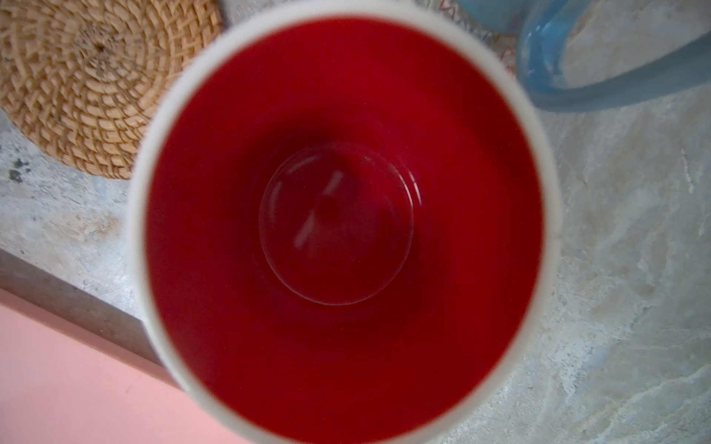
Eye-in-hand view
In this picture, how far from the camera is pixel (123, 21)? [cm] Roughly is fine. Digits only.

11

In this picture, how far from the camera is pixel (53, 103)? [cm] Roughly is fine. Digits only.

11

In this picture, how far from the camera is pixel (573, 190)? [cm] Roughly is fine. Digits only.

14

